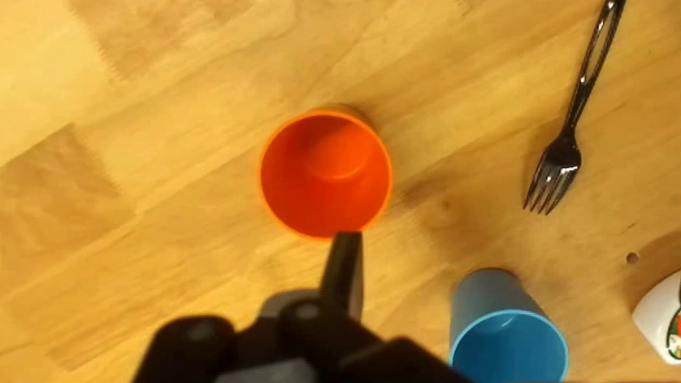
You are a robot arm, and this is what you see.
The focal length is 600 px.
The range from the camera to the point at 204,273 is 46.0 centimeters.
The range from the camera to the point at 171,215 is 44.7 centimeters.
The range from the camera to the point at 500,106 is 40.7 centimeters.
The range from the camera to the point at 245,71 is 41.1 centimeters.
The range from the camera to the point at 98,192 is 44.4 centimeters.
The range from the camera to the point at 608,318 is 45.4 centimeters.
